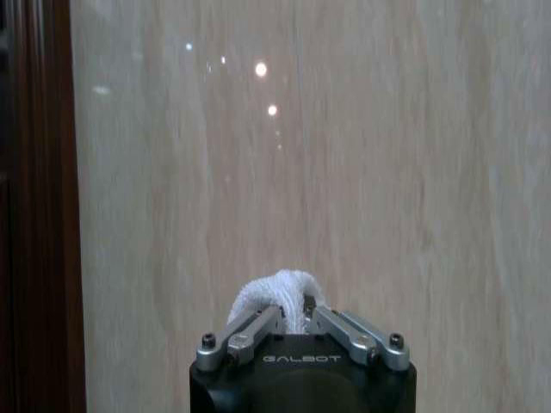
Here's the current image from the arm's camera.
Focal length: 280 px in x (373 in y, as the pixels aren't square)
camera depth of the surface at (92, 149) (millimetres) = 296
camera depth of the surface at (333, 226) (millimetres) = 275
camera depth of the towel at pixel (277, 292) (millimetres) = 187
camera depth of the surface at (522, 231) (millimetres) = 262
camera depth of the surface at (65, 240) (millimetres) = 277
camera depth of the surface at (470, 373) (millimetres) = 261
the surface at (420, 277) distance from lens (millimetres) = 267
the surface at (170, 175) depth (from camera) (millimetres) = 289
